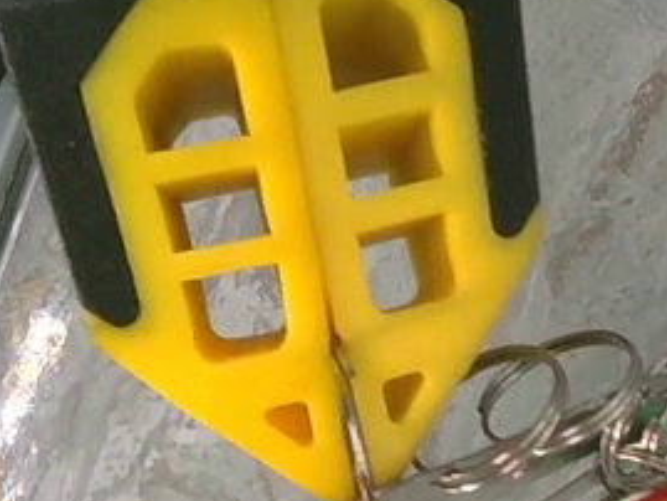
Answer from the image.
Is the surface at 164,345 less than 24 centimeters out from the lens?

Yes

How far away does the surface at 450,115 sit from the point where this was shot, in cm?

Roughly 10.2 centimeters

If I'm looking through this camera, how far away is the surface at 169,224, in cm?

Roughly 10.3 centimeters

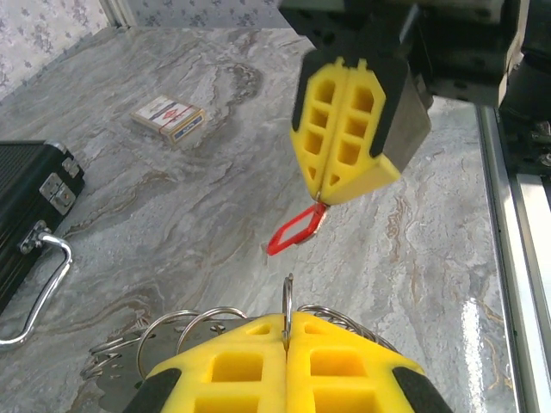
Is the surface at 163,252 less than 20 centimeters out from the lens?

No

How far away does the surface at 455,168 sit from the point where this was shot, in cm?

Roughly 35.2 centimeters

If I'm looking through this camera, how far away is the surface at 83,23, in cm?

Roughly 70.2 centimeters

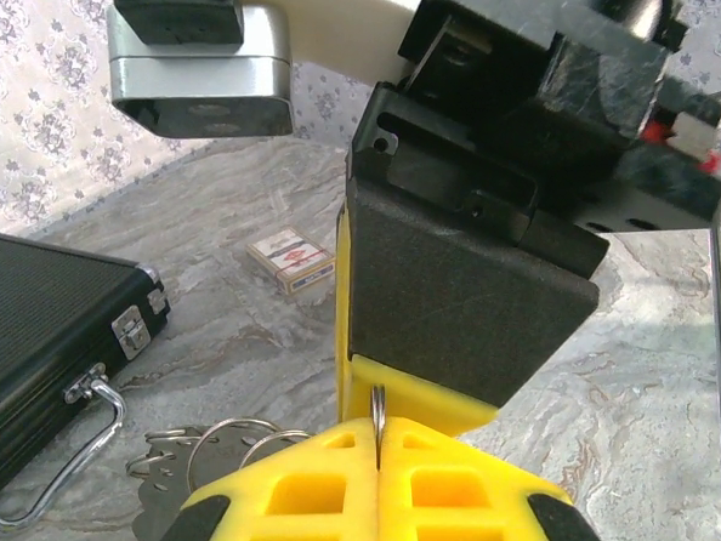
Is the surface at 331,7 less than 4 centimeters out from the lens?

No

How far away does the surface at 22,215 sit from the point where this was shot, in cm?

Roughly 58.1 centimeters

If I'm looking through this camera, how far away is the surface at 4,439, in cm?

Roughly 30.2 centimeters

